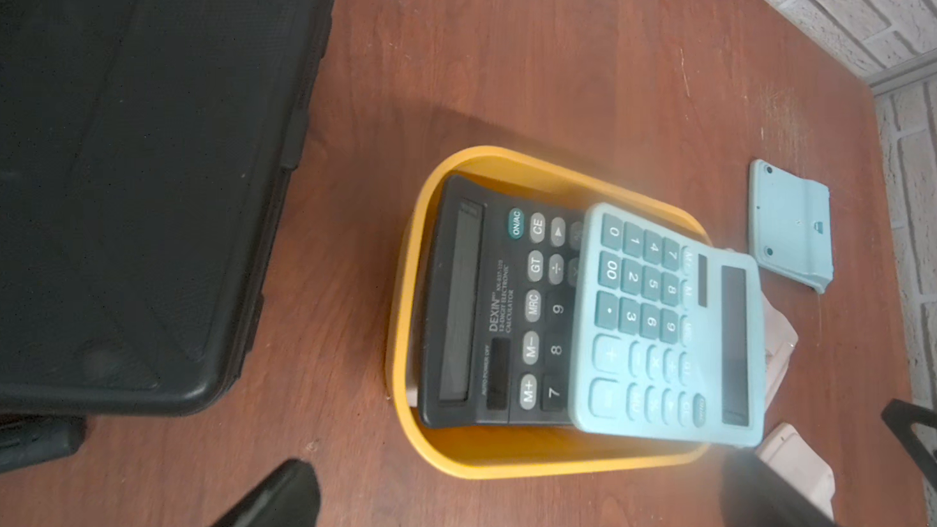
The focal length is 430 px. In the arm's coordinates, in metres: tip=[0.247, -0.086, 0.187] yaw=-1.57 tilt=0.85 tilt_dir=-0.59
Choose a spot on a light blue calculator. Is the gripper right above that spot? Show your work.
Light blue calculator: pixel (670, 346)
Spot straight below the gripper: (352, 381)
Gap right in the picture ≈ 0.162 m
Gap up in the picture ≈ 0.016 m
Picture right, in the arm's axes = (cos(yaw), sin(yaw)) = (cos(-1.57), sin(-1.57)) = (0.001, -1.000)
Picture up, in the arm's axes = (-sin(yaw), cos(yaw)) = (1.000, 0.001)
Move = gap right * picture right + gap up * picture up = 0.162 * (0.001, -1.000) + 0.016 * (1.000, 0.001) = (0.016, -0.162) m
Target = tip + move = (0.247, -0.086) + (0.016, -0.162) = (0.263, -0.248) m
Distance to move = sqrt(0.016^2 + (-0.162)^2) = 0.163 m
Lined up (within 0.02 m)? 0.163 >= 0.02, so no
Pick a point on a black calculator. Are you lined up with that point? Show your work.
Black calculator: pixel (504, 247)
Spot straight below the gripper: (352, 381)
Gap right in the picture ≈ 0.063 m
Gap up in the picture ≈ 0.068 m
Picture right, in the arm's axes = (cos(yaw), sin(yaw)) = (cos(-1.57), sin(-1.57)) = (0.001, -1.000)
Picture up, in the arm's axes = (-sin(yaw), cos(yaw)) = (1.000, 0.001)
Move = gap right * picture right + gap up * picture up = 0.063 * (0.001, -1.000) + 0.068 * (1.000, 0.001) = (0.068, -0.063) m
Target = tip + move = (0.247, -0.086) + (0.068, -0.063) = (0.315, -0.149) m
Distance to move = sqrt(0.068^2 + (-0.063)^2) = 0.093 m
Lined up (within 0.02 m)? 0.093 >= 0.02, so no
